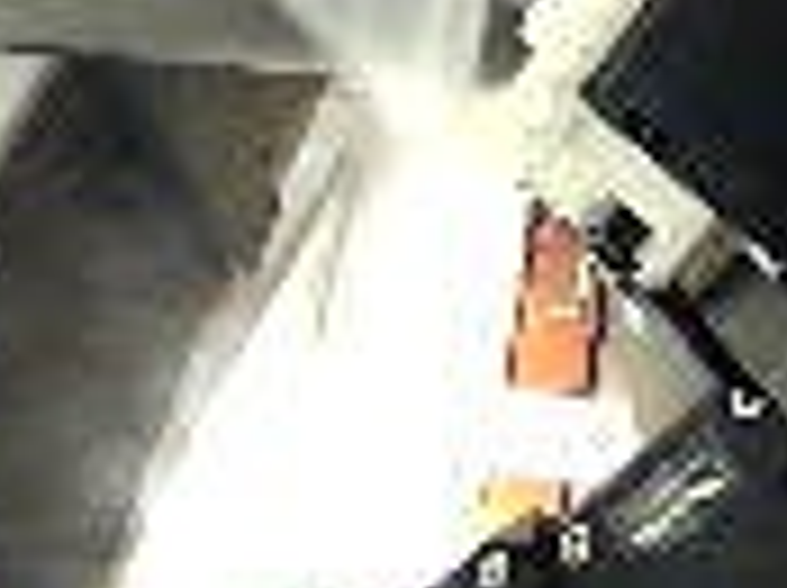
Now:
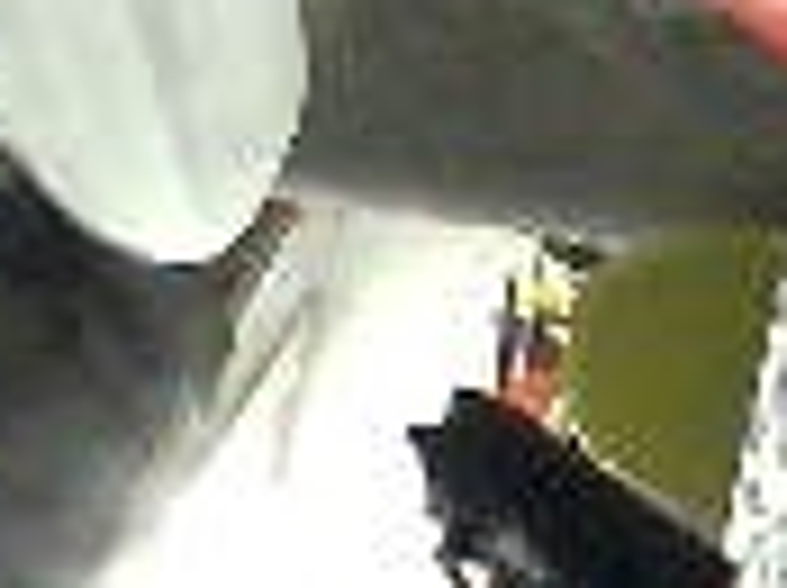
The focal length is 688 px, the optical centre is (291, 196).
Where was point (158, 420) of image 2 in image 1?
[210, 287]
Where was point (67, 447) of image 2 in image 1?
[130, 316]
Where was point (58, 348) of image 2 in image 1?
[116, 223]
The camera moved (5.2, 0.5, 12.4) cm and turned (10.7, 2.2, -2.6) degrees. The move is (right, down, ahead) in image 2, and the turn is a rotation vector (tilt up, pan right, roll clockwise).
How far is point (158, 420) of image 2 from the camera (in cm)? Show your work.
In image 1: (210, 287)
Lens distortion: too large to triangulate
Estimated depth ≈ 289.4 cm
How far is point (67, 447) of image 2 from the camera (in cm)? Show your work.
In image 1: (130, 316)
Lens distortion: too large to triangulate
Estimated depth ≈ 236.0 cm
